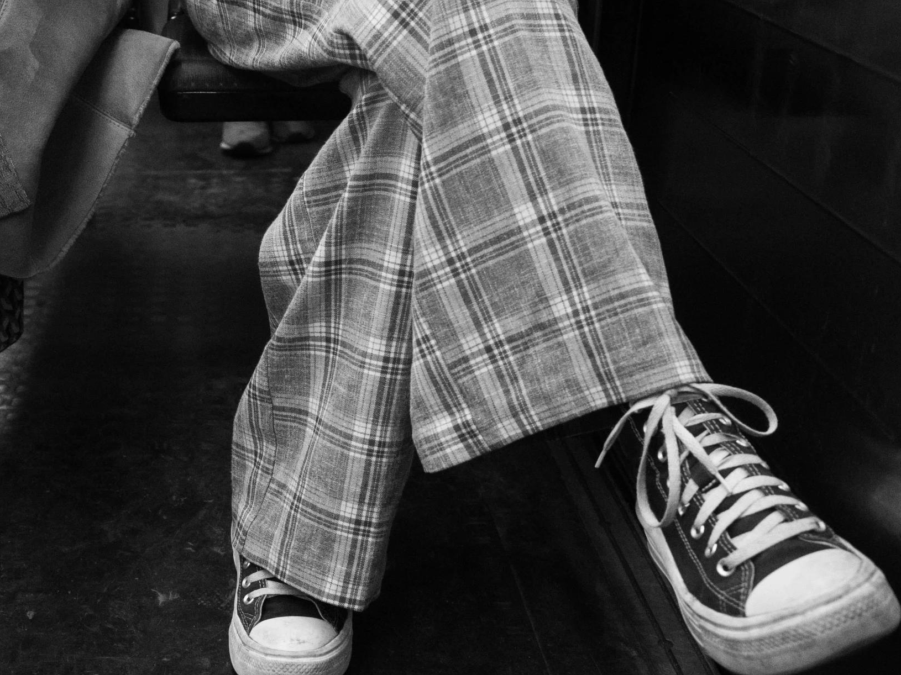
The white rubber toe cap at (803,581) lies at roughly 94.8 cm from the camera.
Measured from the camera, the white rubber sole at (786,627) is 94.5 cm away.
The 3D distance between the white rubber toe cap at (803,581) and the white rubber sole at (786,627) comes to 2.8 cm.
